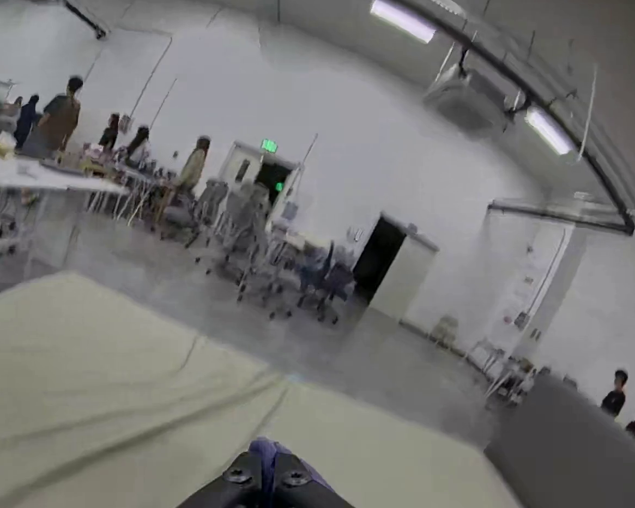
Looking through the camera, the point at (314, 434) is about 74.8 cm away.
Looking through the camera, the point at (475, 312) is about 716.4 cm away.
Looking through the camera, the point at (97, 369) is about 55.2 cm away.
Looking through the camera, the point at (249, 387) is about 81.9 cm away.
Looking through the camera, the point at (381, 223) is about 685.6 cm away.
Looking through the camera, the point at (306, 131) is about 645.4 cm away.
